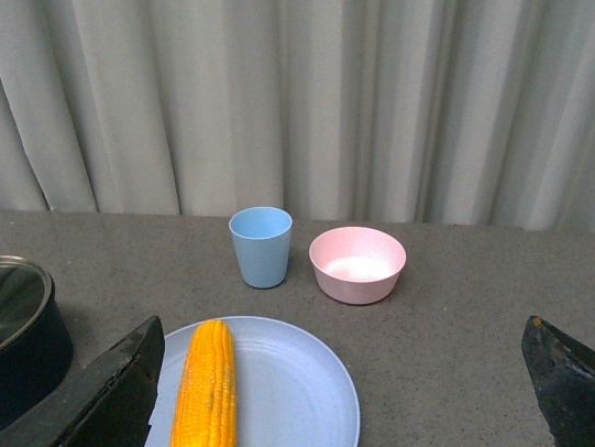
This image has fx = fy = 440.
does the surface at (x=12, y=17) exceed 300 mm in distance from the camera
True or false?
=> true
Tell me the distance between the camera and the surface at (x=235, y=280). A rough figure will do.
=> approx. 580 mm
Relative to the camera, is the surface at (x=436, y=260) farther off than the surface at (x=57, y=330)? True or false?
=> true
